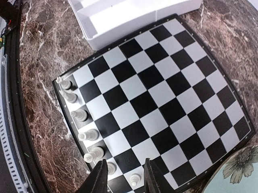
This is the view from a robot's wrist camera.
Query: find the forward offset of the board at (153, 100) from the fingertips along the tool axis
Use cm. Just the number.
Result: 11.9
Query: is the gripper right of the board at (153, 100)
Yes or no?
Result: no
